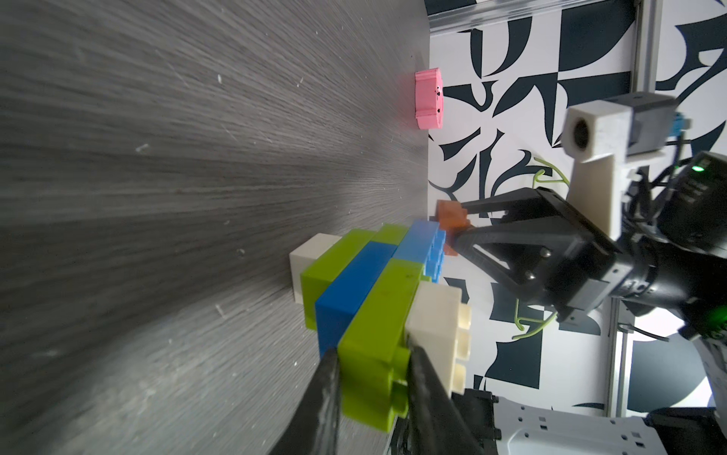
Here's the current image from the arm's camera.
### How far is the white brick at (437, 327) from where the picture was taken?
8.9 cm

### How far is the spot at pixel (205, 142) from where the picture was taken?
9.9 cm

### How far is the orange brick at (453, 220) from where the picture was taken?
19.0 cm

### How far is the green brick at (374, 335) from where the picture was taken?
8.5 cm

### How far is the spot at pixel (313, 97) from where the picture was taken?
16.7 cm

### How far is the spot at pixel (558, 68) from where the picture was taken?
59.5 cm

